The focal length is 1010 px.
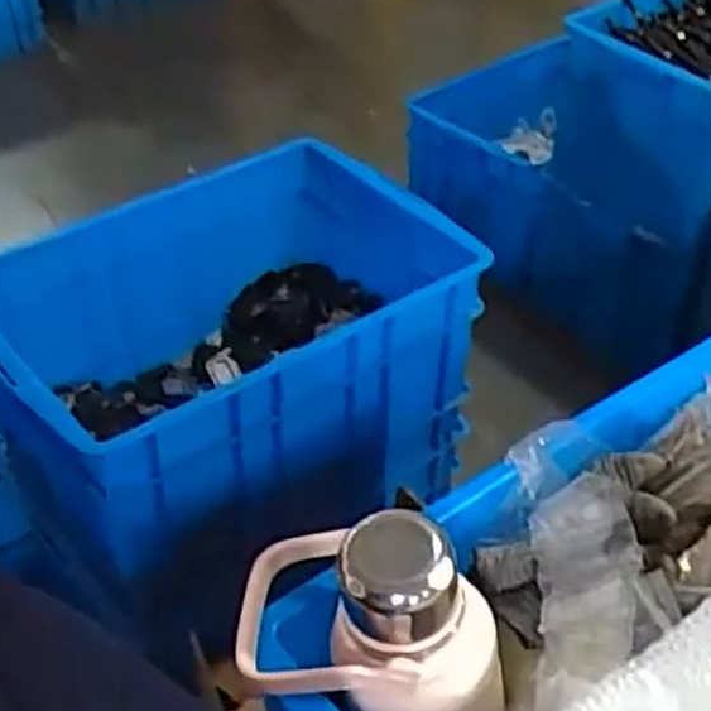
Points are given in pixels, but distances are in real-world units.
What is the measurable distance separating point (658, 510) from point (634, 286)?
1.13 meters

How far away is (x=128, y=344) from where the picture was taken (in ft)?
4.68

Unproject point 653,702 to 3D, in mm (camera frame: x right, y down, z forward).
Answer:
(151, 176, 501)

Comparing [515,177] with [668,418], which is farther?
[515,177]

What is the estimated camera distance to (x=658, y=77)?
5.467ft

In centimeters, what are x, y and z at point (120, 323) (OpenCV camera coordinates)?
(-32.7, -4.3, 140.6)

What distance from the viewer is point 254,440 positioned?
43.48 inches

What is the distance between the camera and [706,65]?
1.76 m

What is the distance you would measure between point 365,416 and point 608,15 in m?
1.00

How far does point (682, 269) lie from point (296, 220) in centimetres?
69.4

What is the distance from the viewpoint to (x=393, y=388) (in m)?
1.19

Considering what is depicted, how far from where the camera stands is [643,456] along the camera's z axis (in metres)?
0.71

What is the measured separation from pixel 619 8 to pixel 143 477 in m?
1.28

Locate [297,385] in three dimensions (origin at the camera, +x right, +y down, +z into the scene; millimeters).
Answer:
(-62, 33, 1080)

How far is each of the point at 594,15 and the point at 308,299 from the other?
31.20 inches

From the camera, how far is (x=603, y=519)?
2.105 ft

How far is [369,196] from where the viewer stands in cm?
132.8

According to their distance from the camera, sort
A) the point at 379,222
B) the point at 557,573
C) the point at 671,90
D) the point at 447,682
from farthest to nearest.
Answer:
the point at 671,90, the point at 379,222, the point at 557,573, the point at 447,682

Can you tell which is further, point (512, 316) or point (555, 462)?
point (512, 316)

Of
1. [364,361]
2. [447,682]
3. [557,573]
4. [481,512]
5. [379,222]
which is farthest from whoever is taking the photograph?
[379,222]

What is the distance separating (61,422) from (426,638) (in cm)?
55.7

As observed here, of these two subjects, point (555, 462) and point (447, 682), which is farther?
point (555, 462)

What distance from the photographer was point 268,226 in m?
1.43
